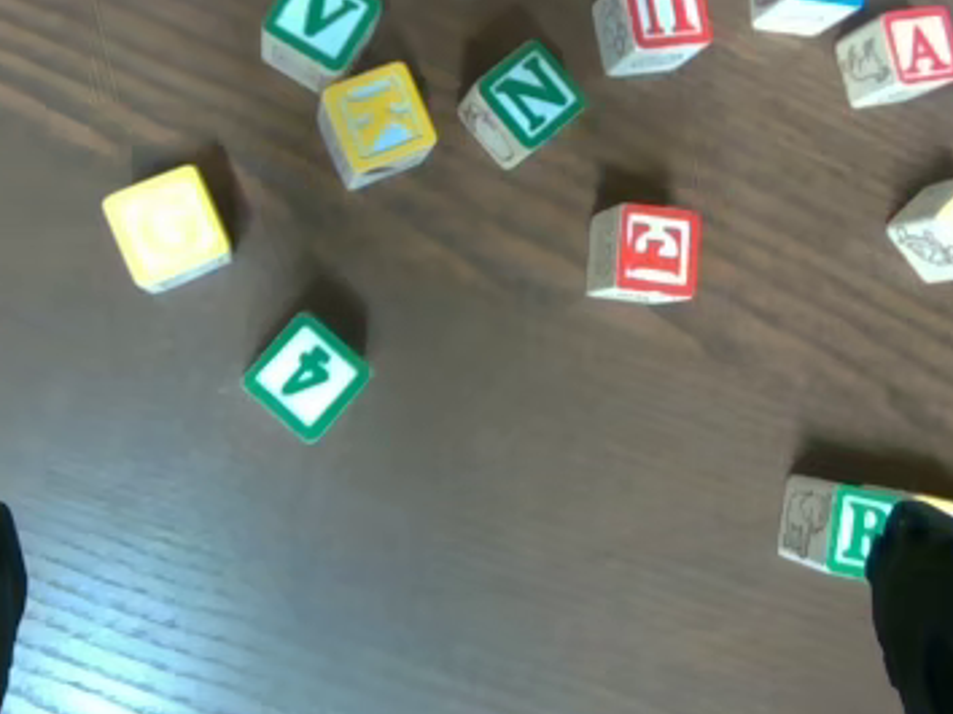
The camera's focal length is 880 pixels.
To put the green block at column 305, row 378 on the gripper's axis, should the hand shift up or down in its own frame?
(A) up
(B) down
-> (B) down
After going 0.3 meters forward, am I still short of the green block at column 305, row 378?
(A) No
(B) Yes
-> (A) No
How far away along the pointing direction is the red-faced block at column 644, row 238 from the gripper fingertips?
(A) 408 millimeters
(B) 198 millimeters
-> (B) 198 millimeters
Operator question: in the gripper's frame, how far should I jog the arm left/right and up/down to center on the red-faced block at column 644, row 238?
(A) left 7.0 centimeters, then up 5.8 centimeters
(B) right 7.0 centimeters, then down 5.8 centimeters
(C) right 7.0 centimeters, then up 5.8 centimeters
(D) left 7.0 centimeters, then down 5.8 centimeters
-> (B) right 7.0 centimeters, then down 5.8 centimeters
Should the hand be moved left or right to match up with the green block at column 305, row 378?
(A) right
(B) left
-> (B) left
